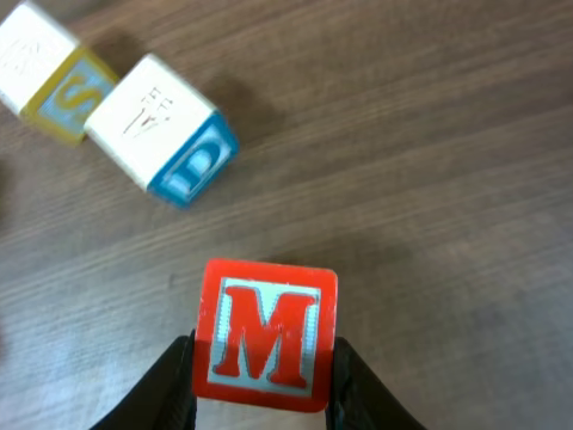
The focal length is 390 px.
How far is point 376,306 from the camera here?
0.393ft

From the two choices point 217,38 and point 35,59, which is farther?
point 217,38

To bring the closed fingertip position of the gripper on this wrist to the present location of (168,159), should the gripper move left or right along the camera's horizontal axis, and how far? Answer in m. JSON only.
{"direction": "left", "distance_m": 0.026}

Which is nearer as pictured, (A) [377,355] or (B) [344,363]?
(B) [344,363]

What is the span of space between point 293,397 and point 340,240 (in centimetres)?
5.5

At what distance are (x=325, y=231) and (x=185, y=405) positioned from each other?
0.067 m

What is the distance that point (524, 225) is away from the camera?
0.393 feet

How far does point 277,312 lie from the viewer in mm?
85

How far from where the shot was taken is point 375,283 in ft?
0.398

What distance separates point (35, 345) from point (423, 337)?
0.423 feet

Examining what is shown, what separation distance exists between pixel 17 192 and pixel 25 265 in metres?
0.029

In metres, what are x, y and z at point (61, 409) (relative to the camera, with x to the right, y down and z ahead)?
(-0.075, 0.065, 0.124)

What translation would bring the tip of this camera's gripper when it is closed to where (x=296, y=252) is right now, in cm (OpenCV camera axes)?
(0.9, -2.2, 3.1)

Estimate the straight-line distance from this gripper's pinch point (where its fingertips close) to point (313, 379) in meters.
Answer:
0.018

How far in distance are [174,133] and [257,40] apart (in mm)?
60

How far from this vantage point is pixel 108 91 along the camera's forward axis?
0.138 m

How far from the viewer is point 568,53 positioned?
12.9 centimetres

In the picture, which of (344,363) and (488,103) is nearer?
(344,363)

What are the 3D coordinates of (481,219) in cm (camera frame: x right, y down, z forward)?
(5.9, 0.1, 12.2)

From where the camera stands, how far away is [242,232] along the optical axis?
5.09 inches

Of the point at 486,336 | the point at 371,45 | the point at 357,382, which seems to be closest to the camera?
the point at 357,382

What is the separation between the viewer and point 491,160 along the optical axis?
0.125 meters

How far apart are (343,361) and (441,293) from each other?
0.173 ft

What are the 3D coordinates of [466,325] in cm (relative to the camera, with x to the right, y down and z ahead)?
(5.2, 3.2, 11.6)

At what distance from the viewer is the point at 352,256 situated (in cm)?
12.4

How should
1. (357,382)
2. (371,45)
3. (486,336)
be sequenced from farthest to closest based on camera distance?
(371,45)
(486,336)
(357,382)

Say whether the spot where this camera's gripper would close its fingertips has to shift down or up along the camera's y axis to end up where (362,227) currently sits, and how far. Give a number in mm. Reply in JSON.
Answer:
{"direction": "up", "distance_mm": 31}
